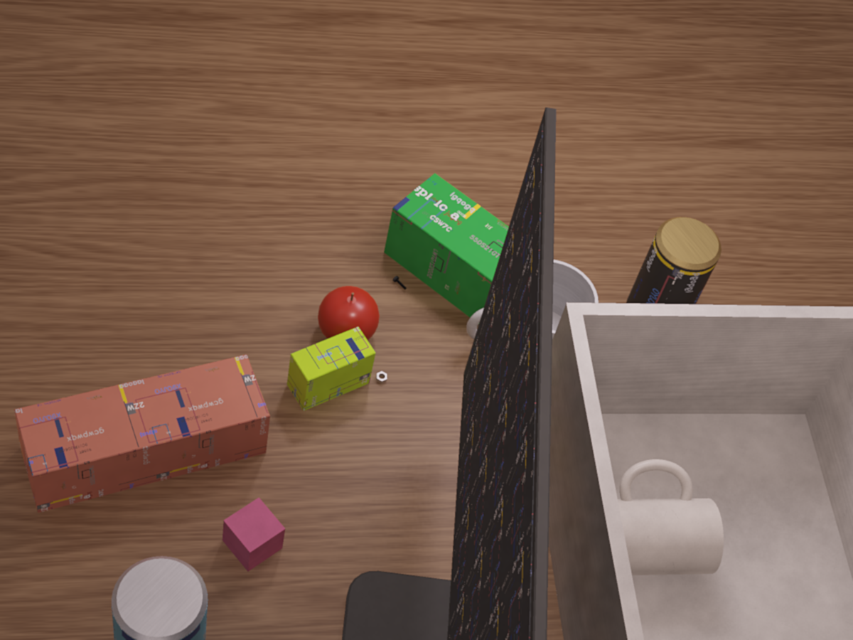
How long does the box at pixel 142,432 measure from end to end? A rough figure will do. Tell me briefly.
=> The overall length of the box at pixel 142,432 works out to 0.2 m.
Judging by the image, how wide do you think the box at pixel 142,432 is? A rough figure will do. Tell me briefly.
=> The box at pixel 142,432 has a width of 0.1 m.
What's the camera's distance to the can at pixel 677,264? A rough figure will do. Tell me briefly.
=> The can at pixel 677,264 sits 1.4 m from the camera.
